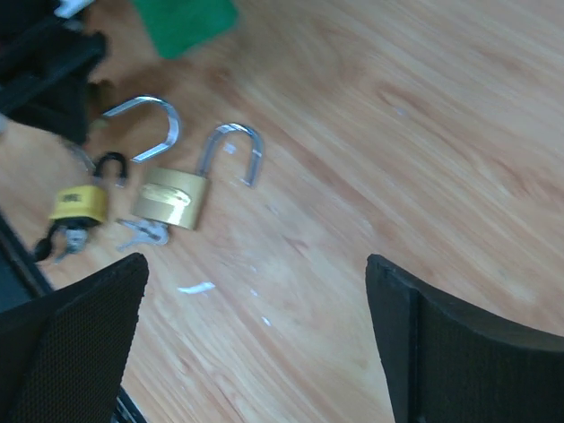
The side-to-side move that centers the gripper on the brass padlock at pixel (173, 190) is 8.7 cm left.
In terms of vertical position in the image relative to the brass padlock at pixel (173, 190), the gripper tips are further down.
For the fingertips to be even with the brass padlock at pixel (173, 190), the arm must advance 16.8 cm.
